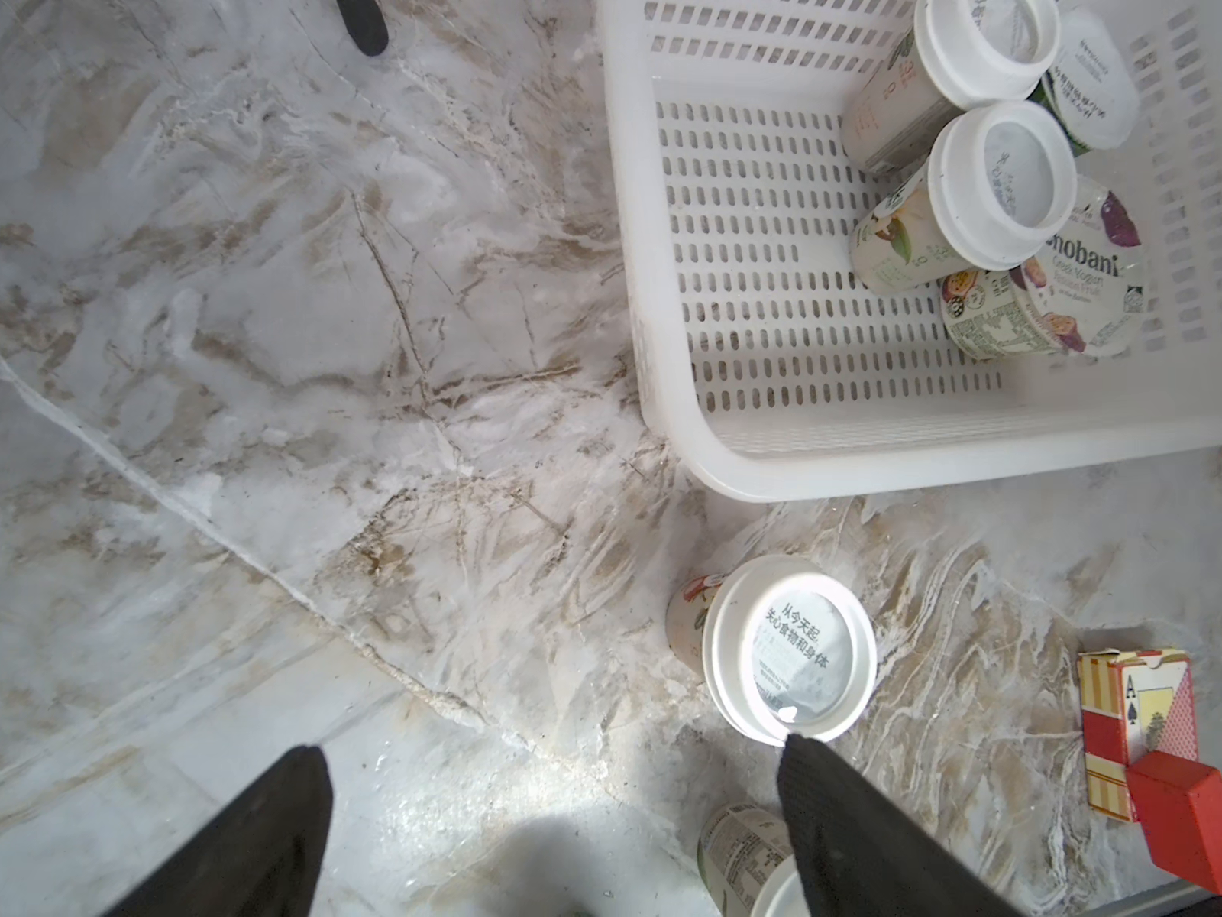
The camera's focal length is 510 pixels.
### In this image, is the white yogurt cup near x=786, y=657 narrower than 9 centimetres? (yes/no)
yes

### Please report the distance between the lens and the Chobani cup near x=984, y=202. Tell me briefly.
22.9 centimetres, roughly.

